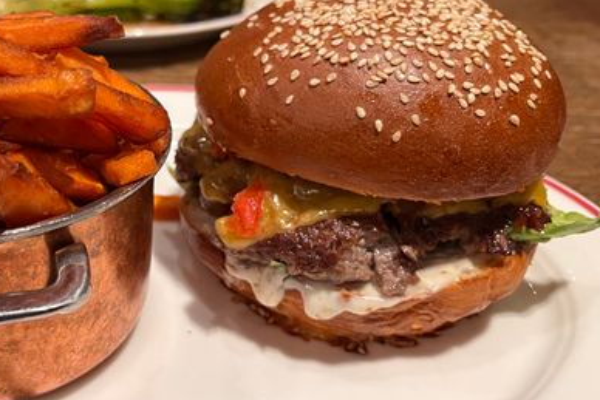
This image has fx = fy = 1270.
> Report the depth value at the burger on bun with cheese seen at <371, 158>.
approximately 39.1 centimeters
> Measure the burger bottom bun seen at <370, 322> to the burger on bun with cheese seen at <371, 158>, straight line.
approximately 5.3 centimeters
> How far back from the lens is the burger top bun seen at <385, 90>?
approximately 39.6 centimeters
